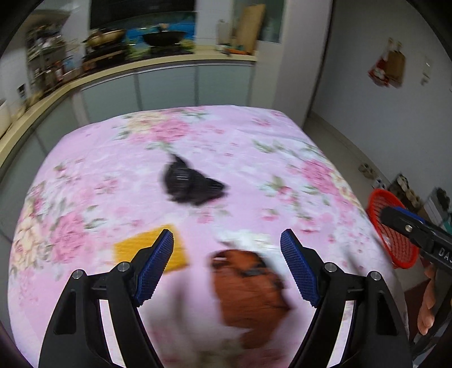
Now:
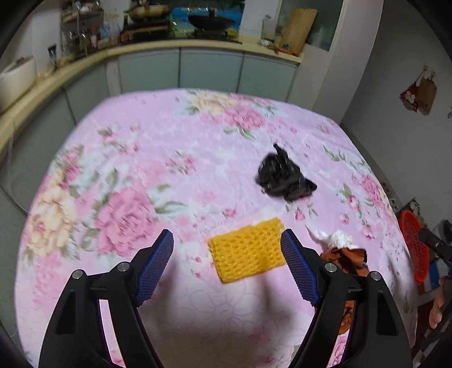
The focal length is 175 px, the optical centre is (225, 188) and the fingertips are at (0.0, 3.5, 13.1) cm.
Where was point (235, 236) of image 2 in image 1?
[129, 242]
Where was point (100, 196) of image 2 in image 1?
[54, 220]
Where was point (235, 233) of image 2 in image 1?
[129, 240]
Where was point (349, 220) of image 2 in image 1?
[276, 215]
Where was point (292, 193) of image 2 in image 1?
[195, 197]
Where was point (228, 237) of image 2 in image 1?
[123, 243]
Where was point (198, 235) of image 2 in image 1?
[111, 243]
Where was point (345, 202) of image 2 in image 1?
[273, 196]
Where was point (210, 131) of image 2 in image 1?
[135, 151]
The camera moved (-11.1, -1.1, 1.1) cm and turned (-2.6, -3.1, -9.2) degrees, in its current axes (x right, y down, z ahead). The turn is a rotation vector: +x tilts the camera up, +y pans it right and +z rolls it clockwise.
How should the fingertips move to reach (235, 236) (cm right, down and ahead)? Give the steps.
Same point in image 1: (129, 242)
Lens distortion: too large to triangulate
Estimated depth ≈ 15.7 cm
Right of the camera ≈ 1.0 cm
Down from the camera ≈ 4.5 cm
Offset = (right, down, depth) − fingertips = (1.0, 4.5, 15.7) − (0.0, 3.5, 13.1) = (1.0, 1.0, 2.6) cm
Between the fingers? no
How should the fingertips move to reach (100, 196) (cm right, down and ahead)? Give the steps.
Same point in image 1: (54, 220)
Lens distortion: too large to triangulate
Estimated depth ≈ 17.4 cm
Right of the camera ≈ -15.3 cm
Down from the camera ≈ 1.1 cm
Offset = (right, down, depth) − fingertips = (-15.3, 1.1, 17.4) − (0.0, 3.5, 13.1) = (-15.3, -2.4, 4.3) cm
Between the fingers? no
